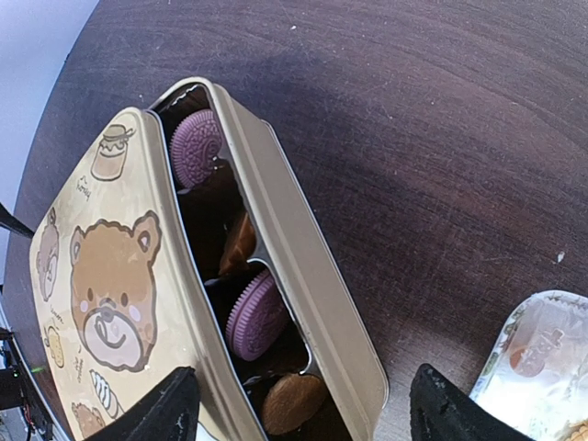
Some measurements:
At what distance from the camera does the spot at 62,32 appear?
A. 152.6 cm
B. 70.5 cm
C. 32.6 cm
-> C
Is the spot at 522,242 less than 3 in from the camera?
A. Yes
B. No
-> B
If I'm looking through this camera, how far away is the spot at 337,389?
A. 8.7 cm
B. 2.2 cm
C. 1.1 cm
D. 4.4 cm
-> A
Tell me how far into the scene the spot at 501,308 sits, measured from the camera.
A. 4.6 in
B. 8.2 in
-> A
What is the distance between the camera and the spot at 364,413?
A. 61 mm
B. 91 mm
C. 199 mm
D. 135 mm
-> B
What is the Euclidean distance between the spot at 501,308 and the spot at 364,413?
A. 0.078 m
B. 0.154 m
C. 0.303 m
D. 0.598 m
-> A
